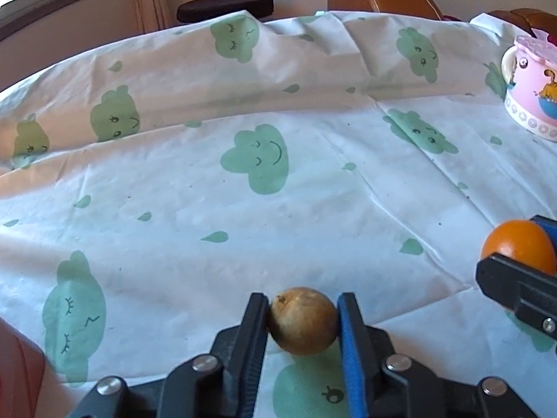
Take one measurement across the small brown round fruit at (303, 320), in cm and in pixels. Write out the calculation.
Physical size ≈ 2.4 cm
Opposite edges: (299, 355), (308, 288)
Size in the image = √((308 - 299)² + (355 - 288)²) = 68 px
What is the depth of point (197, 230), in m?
0.161
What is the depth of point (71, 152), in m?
0.203
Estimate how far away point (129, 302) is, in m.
0.131
